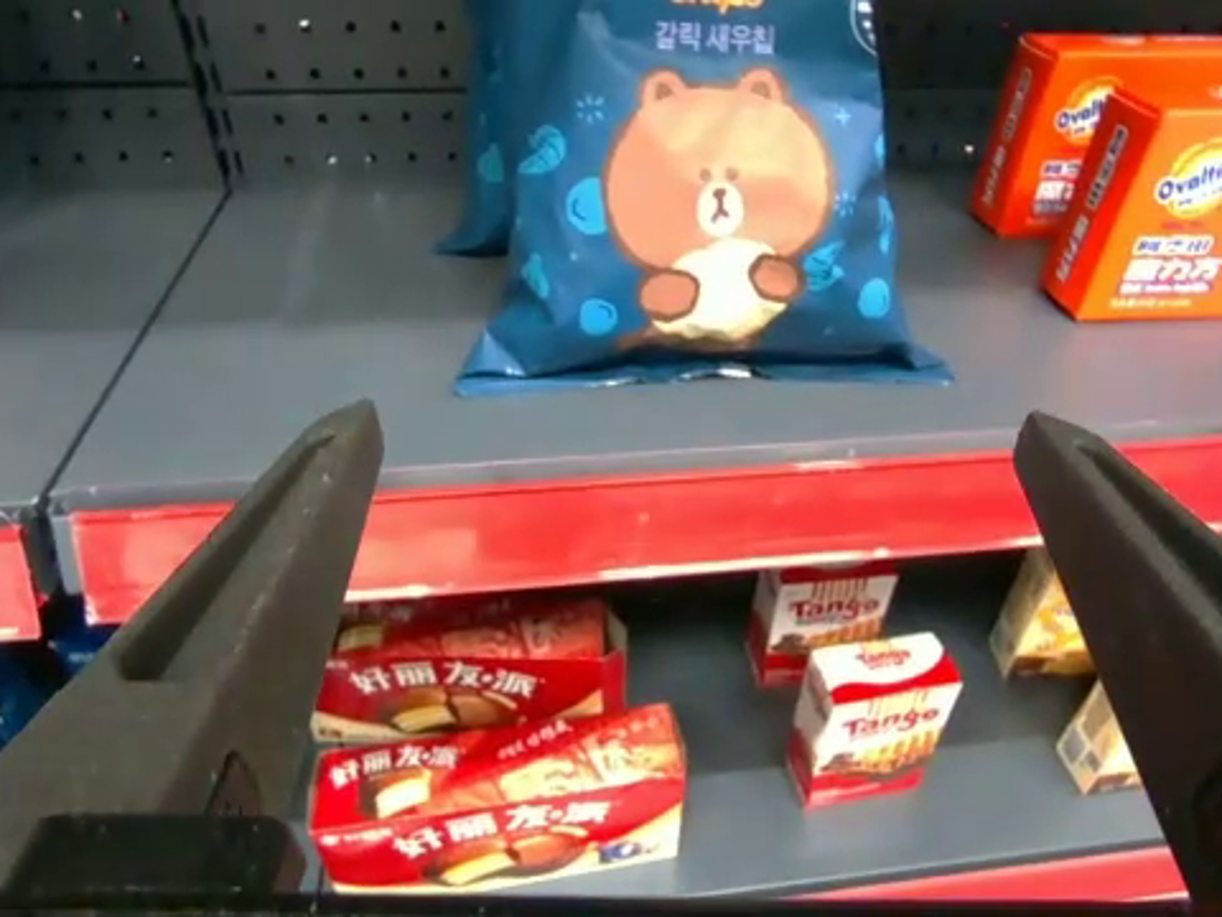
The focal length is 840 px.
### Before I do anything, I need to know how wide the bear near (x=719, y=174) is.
I'd say 8.2 centimeters.

